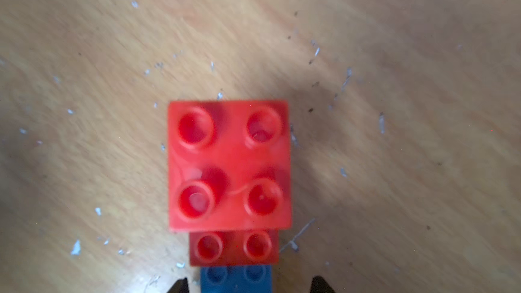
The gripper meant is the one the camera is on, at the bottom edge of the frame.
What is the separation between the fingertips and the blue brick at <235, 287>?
around 0.016 m

